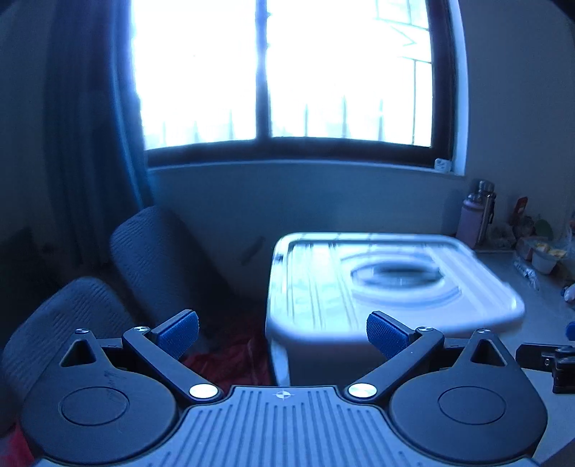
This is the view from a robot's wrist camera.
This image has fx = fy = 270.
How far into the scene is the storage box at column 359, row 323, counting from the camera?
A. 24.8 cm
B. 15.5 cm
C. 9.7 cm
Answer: A. 24.8 cm
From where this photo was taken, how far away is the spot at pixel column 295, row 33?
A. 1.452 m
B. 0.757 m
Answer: B. 0.757 m
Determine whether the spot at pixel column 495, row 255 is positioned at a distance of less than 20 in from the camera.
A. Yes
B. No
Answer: B. No
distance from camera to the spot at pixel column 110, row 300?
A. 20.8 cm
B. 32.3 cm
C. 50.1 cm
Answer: C. 50.1 cm
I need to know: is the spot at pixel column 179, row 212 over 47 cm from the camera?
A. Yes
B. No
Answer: A. Yes
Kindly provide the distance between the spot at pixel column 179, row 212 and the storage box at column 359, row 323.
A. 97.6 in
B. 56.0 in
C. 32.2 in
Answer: C. 32.2 in
